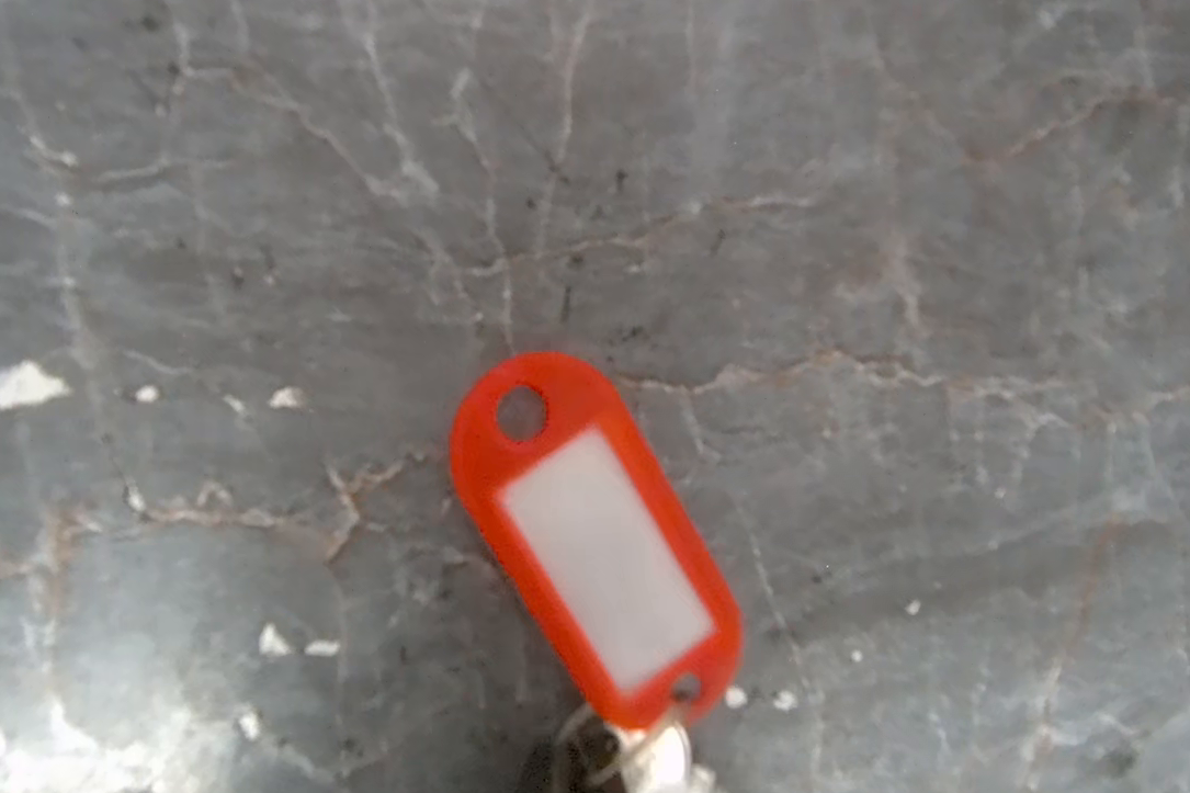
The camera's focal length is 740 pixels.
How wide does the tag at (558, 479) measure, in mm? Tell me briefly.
The true width of the tag at (558, 479) is 22 mm.

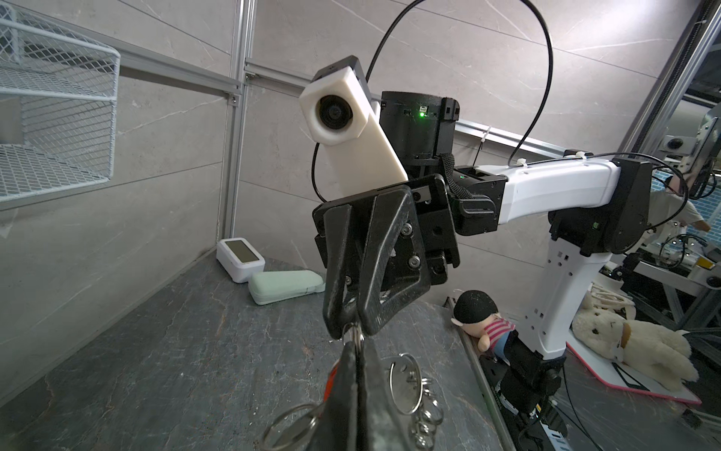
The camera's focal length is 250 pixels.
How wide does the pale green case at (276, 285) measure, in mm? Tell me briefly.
The true width of the pale green case at (276, 285) is 63 mm.

